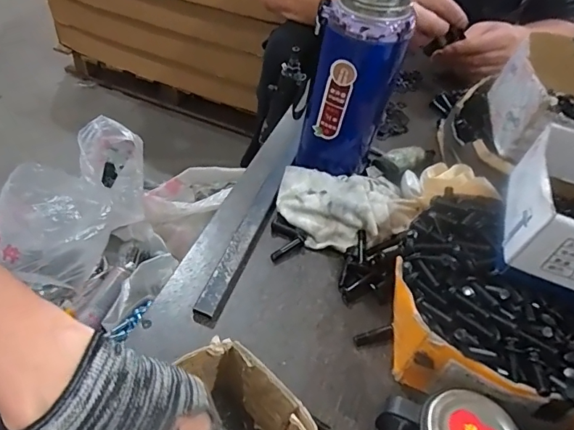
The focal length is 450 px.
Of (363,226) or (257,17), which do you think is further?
(257,17)

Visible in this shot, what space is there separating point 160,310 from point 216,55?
123.1 centimetres

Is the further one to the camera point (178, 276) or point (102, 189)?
point (102, 189)

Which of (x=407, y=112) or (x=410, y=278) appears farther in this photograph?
(x=407, y=112)

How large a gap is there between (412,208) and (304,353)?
192mm

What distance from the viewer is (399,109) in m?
0.68

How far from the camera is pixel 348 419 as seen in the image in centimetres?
36.3

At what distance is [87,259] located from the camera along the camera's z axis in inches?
41.25

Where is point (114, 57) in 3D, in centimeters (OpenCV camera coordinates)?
(-63.4, -58.0, 154.5)

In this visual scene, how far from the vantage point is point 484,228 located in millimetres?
400

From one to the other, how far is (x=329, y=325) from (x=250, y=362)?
131mm

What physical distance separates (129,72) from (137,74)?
37mm

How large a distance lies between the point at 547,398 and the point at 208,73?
1403mm

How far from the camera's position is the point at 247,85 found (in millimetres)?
1476

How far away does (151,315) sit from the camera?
396 millimetres

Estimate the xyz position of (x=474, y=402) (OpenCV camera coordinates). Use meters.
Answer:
(0.125, 0.127, 0.332)

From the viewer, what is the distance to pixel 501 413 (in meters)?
0.33

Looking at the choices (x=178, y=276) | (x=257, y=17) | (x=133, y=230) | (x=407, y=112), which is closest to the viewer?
(x=178, y=276)

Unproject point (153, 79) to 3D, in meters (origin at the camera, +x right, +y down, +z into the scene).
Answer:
(-0.492, -0.501, 1.573)

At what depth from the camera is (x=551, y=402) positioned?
1.091 ft

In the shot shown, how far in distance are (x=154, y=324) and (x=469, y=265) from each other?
0.885ft

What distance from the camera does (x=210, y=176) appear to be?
804 millimetres

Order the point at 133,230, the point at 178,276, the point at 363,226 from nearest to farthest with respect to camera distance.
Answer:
the point at 178,276 < the point at 363,226 < the point at 133,230
